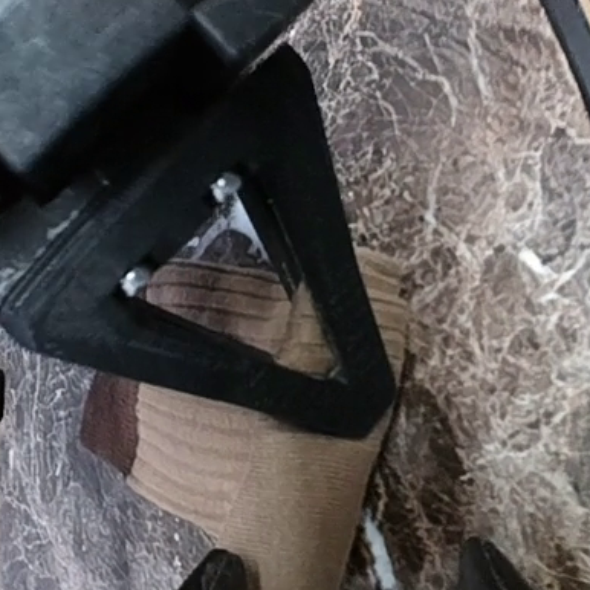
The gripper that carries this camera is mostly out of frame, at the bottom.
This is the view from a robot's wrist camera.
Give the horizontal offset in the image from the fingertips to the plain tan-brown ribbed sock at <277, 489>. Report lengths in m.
Left: 0.016 metres
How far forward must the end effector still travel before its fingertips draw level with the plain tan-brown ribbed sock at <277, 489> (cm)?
Approximately 2.2 centimetres
